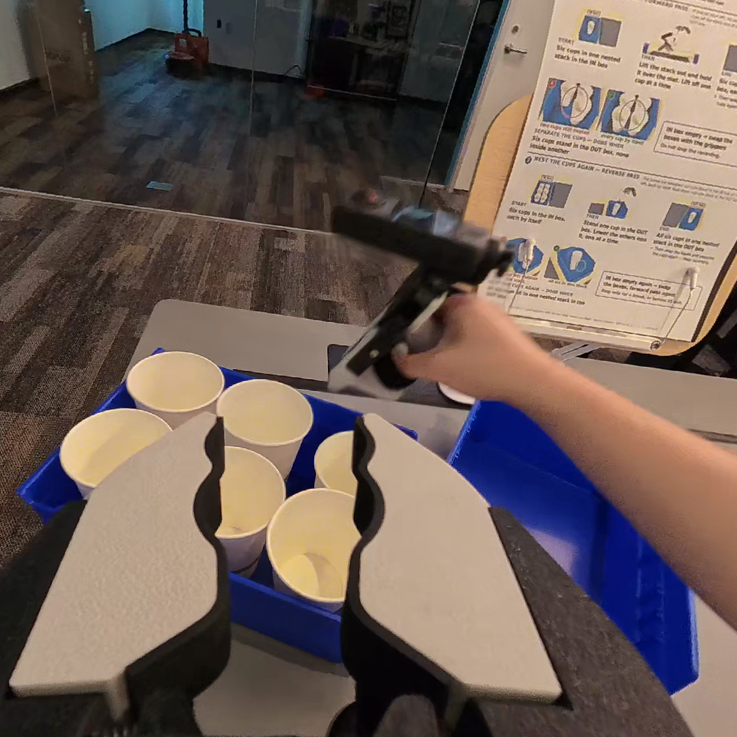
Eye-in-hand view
Give me the difference in range between the surface at (100, 16) and the printed instruction board seen at (664, 108), the first being farther. A rough figure will do. Use a full sentence.
Answer: Depth-wise, the surface at (100, 16) exceeds the printed instruction board seen at (664, 108) by 4703 mm.
From the camera's point of view, which is nearer: the grey counter seen at (235, 332) or the blue plastic bin seen at (281, 614)? Use a full sentence.
Answer: Of the blue plastic bin seen at (281, 614) and the grey counter seen at (235, 332), the one nearer the lens is the blue plastic bin.
Compute the norm of the vector from the printed instruction board seen at (664, 108) to the blue plastic bin seen at (281, 614). A rough figure will do. Use a full sentence.
Answer: distance from the printed instruction board seen at (664, 108) to the blue plastic bin seen at (281, 614) is roughly 632 mm
Give me the range from the camera to the surface at (719, 697). A rough figure will do. Use a full sentence.
Answer: Relative to the camera, the surface at (719, 697) sits at a depth of 439 mm.
